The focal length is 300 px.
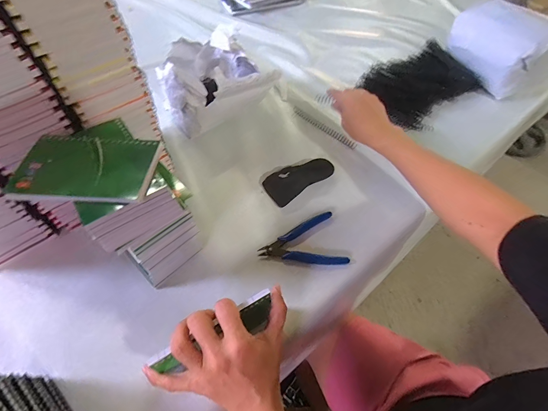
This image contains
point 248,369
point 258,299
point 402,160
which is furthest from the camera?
point 402,160

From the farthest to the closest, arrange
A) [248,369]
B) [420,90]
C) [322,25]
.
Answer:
[322,25] → [420,90] → [248,369]

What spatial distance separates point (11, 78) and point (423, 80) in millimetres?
651

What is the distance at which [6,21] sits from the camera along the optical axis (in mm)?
261

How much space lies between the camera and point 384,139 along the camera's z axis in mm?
430

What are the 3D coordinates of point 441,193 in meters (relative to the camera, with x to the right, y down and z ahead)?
(0.215, -0.015, 0.383)

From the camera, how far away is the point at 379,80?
619 mm

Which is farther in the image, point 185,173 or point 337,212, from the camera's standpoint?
point 185,173

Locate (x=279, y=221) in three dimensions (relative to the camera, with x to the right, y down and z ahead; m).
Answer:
(0.008, 0.025, 0.452)

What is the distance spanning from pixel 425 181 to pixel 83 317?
476mm

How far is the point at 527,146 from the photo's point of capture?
1.65m

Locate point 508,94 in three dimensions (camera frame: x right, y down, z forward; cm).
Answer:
(46.7, -22.1, 59.5)

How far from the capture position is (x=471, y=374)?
44.8cm

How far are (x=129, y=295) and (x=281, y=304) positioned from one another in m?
0.21

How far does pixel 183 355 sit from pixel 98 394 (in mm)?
138

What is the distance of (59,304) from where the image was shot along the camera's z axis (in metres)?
0.38

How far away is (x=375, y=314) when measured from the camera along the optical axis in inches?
45.81

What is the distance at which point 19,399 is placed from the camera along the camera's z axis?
0.26 m

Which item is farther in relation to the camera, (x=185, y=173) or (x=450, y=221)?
(x=185, y=173)

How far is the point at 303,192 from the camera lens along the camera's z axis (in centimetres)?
48.2

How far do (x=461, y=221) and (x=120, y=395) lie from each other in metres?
0.44

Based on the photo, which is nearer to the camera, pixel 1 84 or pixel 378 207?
pixel 1 84

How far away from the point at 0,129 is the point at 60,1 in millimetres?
142
